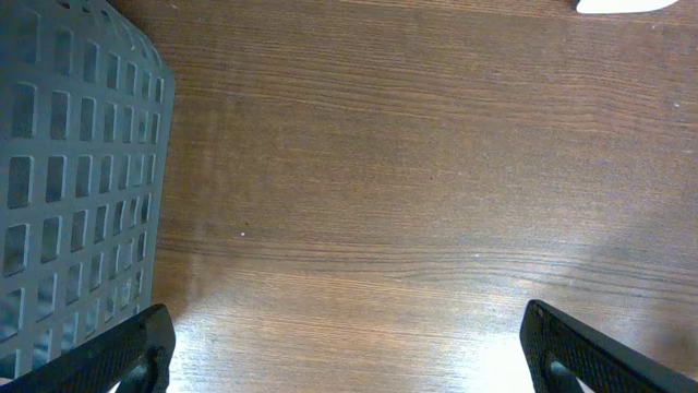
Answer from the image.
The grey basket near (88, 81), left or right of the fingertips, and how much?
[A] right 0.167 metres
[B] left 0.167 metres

B

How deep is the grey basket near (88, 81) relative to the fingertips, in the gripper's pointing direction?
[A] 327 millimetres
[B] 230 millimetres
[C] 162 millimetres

C

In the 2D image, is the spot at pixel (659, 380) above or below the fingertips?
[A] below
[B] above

A

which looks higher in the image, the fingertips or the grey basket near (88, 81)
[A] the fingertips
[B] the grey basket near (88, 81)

B

